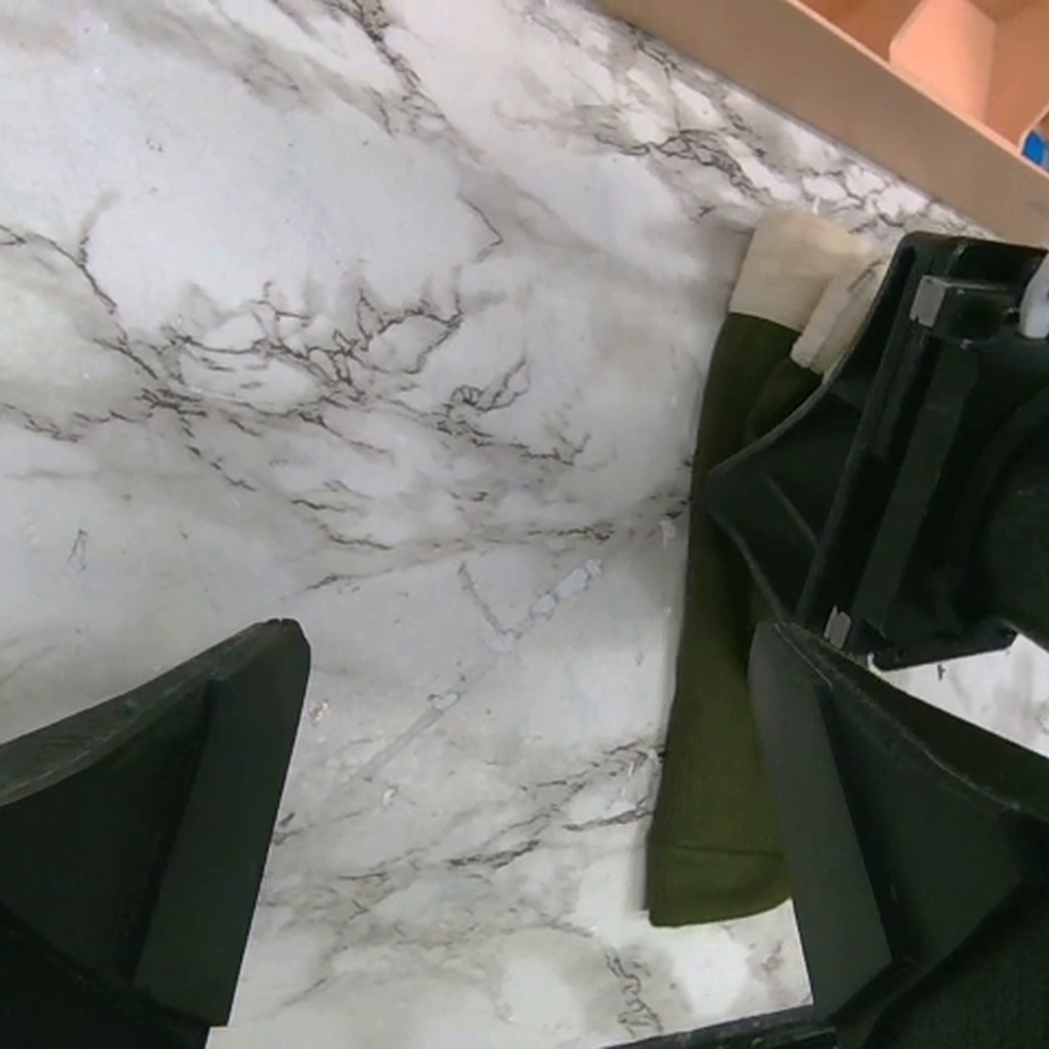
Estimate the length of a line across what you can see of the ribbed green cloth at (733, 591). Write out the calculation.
Actual span ≈ 21.2 cm
Edges: (715, 922), (748, 317)
Apparent span = √((748 − 715)² + (922 − 317)²) = 606 px
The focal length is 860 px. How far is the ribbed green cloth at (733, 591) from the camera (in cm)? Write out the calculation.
Depth = focal length × actual span / apparent span = 860 × 21.2 / 606 = 30.1 cm
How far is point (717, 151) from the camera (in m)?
0.296
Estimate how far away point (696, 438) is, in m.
0.296
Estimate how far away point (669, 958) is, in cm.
30.1
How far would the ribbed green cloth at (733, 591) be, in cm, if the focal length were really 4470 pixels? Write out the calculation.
Depth = focal length × actual span / apparent span = 4470 × 21.2 / 606 = 156.4 cm
